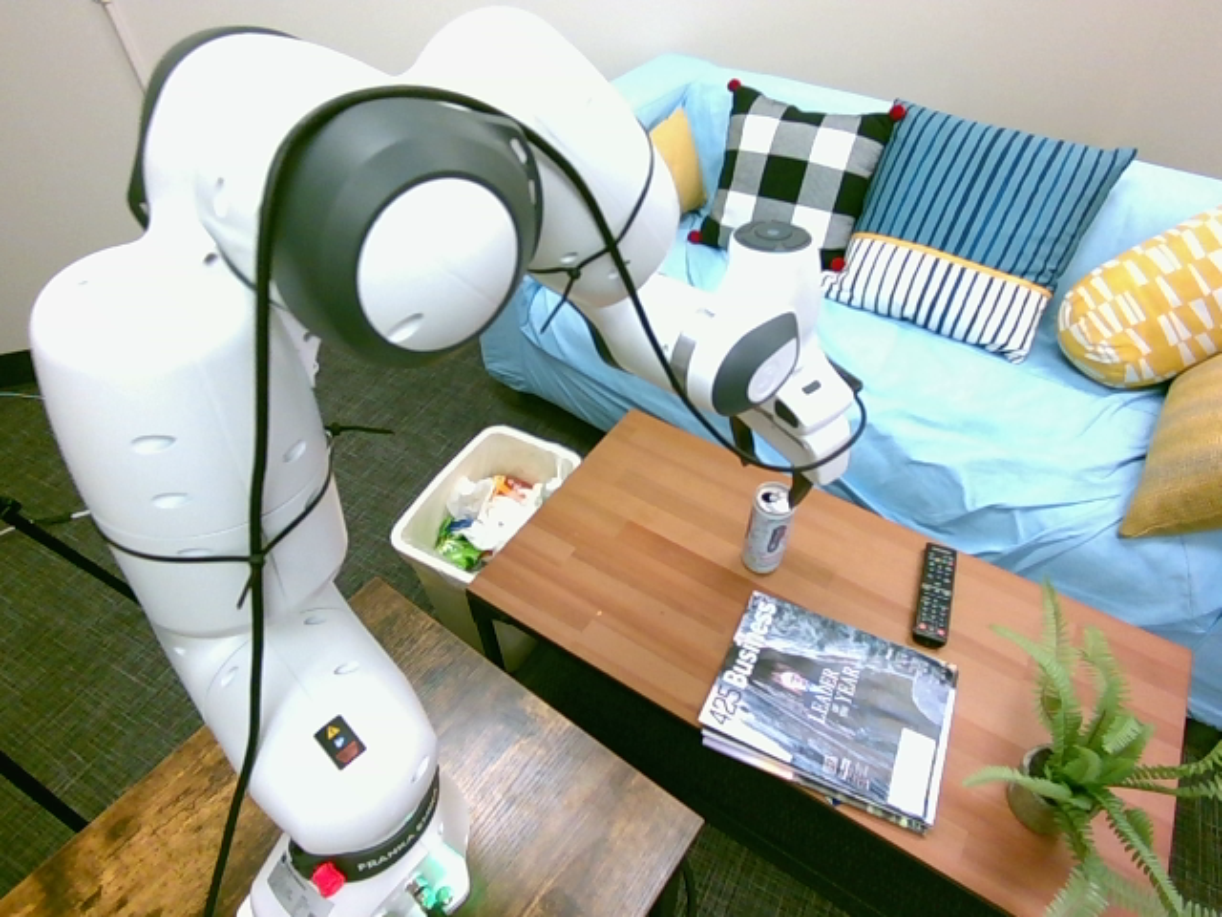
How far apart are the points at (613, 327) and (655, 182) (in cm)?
24.8
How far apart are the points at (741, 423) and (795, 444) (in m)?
0.11
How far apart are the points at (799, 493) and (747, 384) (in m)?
0.26
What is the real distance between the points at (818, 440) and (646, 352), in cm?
19.6
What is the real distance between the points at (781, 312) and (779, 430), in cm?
17.7
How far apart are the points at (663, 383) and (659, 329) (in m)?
0.05
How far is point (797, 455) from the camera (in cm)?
79.1
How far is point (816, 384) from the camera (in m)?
0.73
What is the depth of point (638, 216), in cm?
43.5
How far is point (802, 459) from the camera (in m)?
0.79
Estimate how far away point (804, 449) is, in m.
0.77
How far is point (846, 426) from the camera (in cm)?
74.5
